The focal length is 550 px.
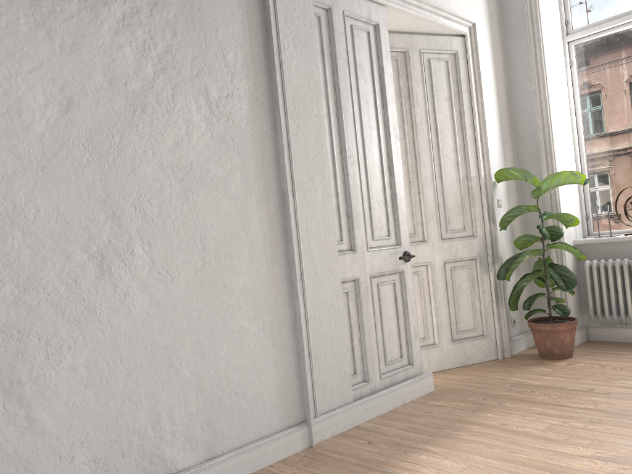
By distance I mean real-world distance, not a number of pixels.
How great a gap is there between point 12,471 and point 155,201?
48.9 inches

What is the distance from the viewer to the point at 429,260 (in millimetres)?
4514

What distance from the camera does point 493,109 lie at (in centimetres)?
498

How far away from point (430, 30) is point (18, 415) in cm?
405

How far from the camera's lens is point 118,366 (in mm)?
2398

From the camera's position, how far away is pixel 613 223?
5.12m

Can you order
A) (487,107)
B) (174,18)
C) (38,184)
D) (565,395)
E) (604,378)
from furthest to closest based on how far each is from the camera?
(487,107), (604,378), (565,395), (174,18), (38,184)

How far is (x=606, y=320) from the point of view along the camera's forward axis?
500 cm

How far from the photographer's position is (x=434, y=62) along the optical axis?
183 inches

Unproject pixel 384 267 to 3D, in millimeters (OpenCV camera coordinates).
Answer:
(472, 177, 3757)

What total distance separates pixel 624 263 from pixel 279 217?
3.28m

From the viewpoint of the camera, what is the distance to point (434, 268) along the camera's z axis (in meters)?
4.53

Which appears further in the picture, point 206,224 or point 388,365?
point 388,365

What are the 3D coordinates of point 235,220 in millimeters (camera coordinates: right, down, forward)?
(-426, -111, 2893)

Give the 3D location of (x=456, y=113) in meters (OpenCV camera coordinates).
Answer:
(1.20, -1.10, 4.69)

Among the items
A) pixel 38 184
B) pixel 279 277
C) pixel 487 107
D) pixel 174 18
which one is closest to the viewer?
pixel 38 184

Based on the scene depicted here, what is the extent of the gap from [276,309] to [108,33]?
1.61 meters

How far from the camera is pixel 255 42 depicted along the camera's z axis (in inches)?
121

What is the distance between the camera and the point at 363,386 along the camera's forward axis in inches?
138

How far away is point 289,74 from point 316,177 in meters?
0.63

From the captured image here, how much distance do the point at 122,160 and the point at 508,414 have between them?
261 cm

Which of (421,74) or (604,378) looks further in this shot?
(421,74)

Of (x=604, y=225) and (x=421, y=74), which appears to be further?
(x=604, y=225)
